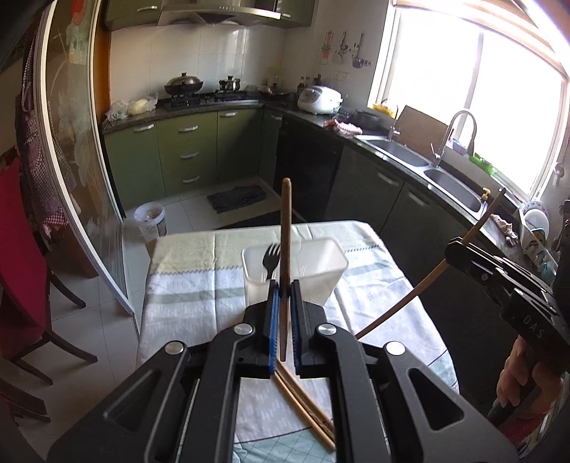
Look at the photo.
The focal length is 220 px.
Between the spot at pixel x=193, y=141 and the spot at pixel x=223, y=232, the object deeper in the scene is the spot at pixel x=193, y=141.
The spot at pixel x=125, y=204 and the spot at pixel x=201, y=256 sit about 148.6 centimeters from each other.
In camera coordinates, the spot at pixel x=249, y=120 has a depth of 158.8 centimeters.
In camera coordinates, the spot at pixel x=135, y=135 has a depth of 114.9 centimeters.
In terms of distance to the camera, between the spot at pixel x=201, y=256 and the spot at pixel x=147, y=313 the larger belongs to the spot at pixel x=201, y=256.
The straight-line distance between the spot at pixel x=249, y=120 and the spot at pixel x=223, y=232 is 139.4 centimeters.
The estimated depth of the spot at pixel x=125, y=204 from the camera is 143.7 centimeters.
